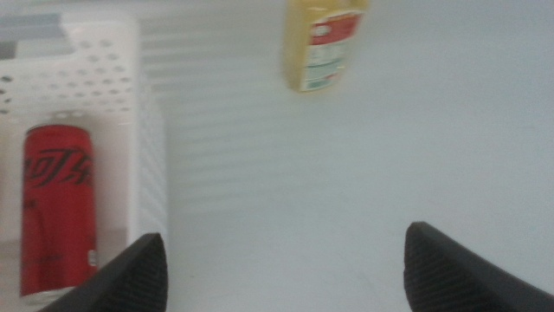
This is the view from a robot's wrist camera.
Increasing the gripper's distance from the yellow-liquid bottle requires a lateral move to the left.
Given the location of the can at (56, 208), the move that brings the yellow-liquid bottle at (325, 43) there in camera terms is 0.212 m to the left, 0.139 m down and 0.040 m back.
